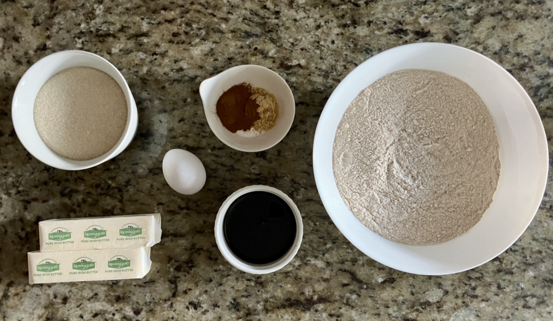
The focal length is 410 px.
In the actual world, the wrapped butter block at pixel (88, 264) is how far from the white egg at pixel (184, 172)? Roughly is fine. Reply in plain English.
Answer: ~5 inches
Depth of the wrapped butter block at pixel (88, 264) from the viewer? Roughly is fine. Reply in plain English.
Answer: 16 inches.
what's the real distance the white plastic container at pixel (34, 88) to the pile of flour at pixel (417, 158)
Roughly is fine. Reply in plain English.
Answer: About 16 inches apart.
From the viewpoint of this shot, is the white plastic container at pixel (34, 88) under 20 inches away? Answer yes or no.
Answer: yes
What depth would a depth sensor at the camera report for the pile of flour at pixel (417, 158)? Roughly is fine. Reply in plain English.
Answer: Close to 17 inches.
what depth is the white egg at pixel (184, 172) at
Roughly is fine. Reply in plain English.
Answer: Somewhere near 17 inches.
